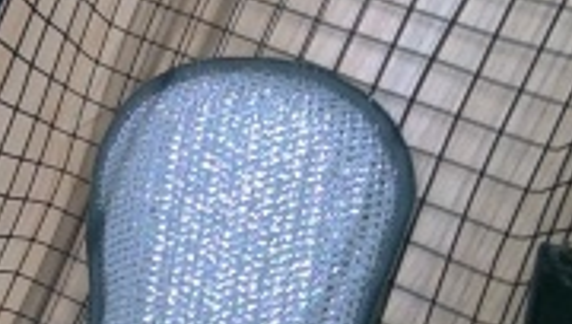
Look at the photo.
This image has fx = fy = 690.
Let me know the depth of the basket located at (456, 33).
=> 229mm
Give me the range from the camera to the point at (522, 87).
=> 223mm
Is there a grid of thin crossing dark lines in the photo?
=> Yes, there is.
What's the distance to the point at (427, 297) from the camera position?
=> 215mm
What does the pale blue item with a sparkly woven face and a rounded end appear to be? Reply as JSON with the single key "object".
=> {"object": "scrubbing sponge"}
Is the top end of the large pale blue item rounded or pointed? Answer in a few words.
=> It is rounded.
